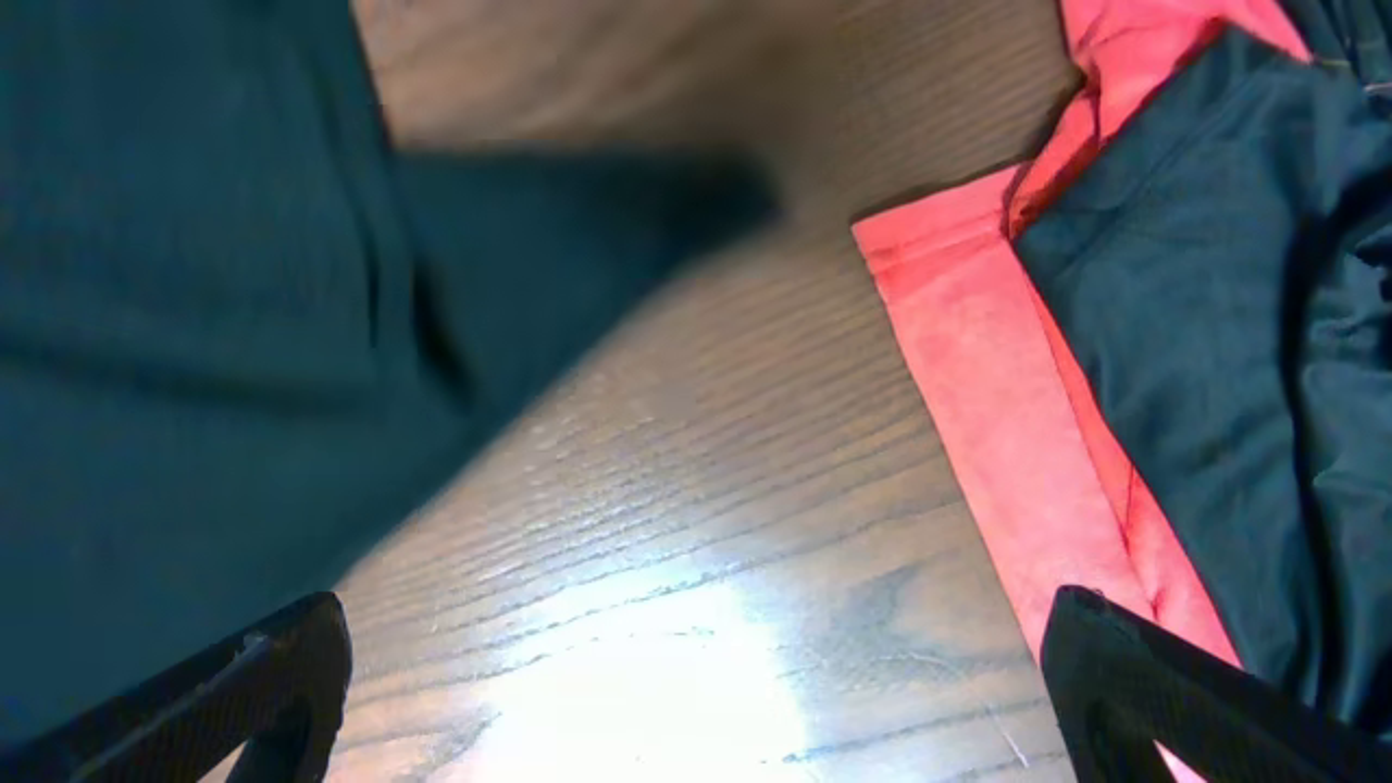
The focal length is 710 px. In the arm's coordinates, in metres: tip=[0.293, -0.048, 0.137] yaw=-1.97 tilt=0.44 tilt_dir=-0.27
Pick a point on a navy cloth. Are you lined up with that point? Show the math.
Navy cloth: pixel (301, 301)
Going straight down, the gripper lands at: (719, 495)
Offset right in the picture ≈ -0.150 m
Offset up in the picture ≈ 0.068 m
Picture right, in the arm's axes = (cos(yaw), sin(yaw)) = (cos(-1.97), sin(-1.97)) = (-0.389, -0.921)
Picture up, in the arm's axes = (-sin(yaw), cos(yaw)) = (0.921, -0.389)
Move = offset right × picture right + offset up × picture up = -0.150 × (-0.389, -0.921) + 0.068 × (0.921, -0.389) = (0.121, 0.112) m
Target = tip + move = (0.293, -0.048) + (0.121, 0.112) = (0.414, 0.064) m
Length of the move = √(0.121² + 0.112²) = 0.165 m
Lined up (within 0.02 m)? 0.165 ≥ 0.02, so no
